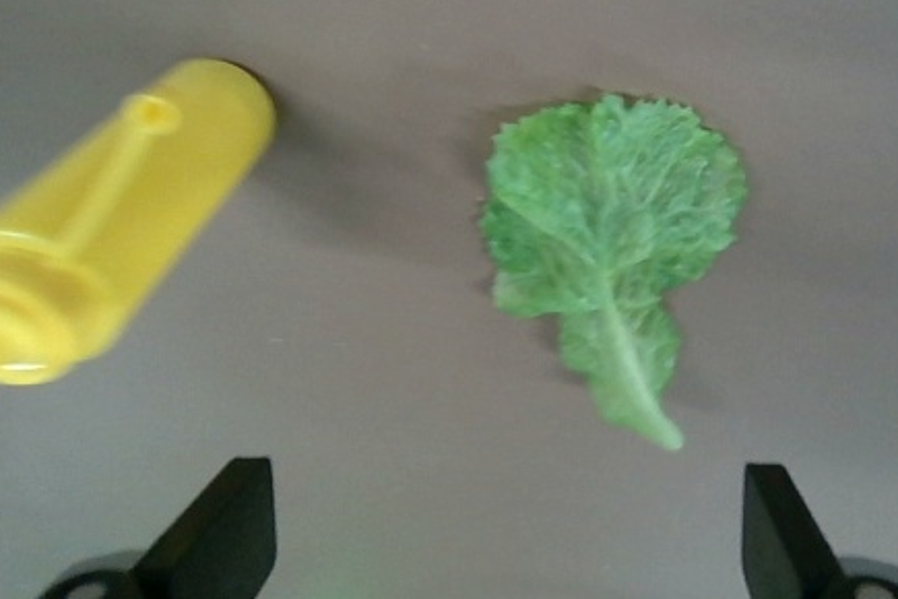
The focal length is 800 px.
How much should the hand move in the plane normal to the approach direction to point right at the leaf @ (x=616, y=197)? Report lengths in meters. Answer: 0.032m right, 0.037m up.
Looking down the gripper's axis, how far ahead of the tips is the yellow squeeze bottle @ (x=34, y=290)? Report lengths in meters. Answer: 0.047m.
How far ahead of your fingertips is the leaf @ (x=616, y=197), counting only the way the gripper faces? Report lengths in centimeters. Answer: 17.3cm.
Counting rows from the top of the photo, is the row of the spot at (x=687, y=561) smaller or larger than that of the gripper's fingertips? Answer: Larger.
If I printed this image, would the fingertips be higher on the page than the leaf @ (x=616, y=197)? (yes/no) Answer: No.
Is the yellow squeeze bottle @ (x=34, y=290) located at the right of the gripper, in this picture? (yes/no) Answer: No.
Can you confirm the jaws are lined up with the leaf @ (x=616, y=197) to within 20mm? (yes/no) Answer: No.
